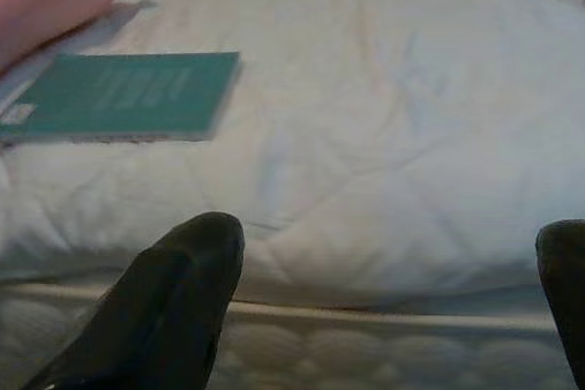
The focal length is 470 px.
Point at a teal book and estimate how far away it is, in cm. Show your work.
Position in the image: (118, 97)
Opposite edges: (12, 101), (228, 94)
Apparent size = sqrt((228 - 12)^2 + (101 - 94)^2) = 216 px
True size: about 21.8 cm
Depth = focal length * true size / apparent size = 470 * 21.8 / 216 = 47.4 cm
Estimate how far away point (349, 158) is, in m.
0.405
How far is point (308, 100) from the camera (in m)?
0.463
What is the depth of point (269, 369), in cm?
43.7
